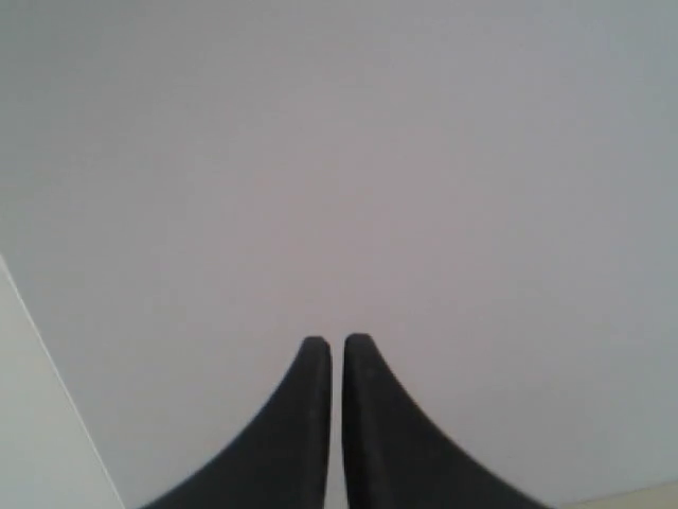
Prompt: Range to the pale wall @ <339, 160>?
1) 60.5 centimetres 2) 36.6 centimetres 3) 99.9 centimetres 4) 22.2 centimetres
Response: 1) 60.5 centimetres

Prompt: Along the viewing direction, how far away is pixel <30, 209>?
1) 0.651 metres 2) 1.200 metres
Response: 1) 0.651 metres

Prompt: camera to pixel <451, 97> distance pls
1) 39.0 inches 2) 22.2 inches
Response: 2) 22.2 inches

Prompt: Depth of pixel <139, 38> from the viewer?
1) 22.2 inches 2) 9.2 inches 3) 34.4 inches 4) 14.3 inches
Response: 1) 22.2 inches

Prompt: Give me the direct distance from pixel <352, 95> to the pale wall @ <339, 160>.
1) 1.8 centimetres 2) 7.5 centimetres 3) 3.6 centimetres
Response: 2) 7.5 centimetres

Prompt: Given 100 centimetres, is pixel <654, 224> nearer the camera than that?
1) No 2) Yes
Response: 2) Yes

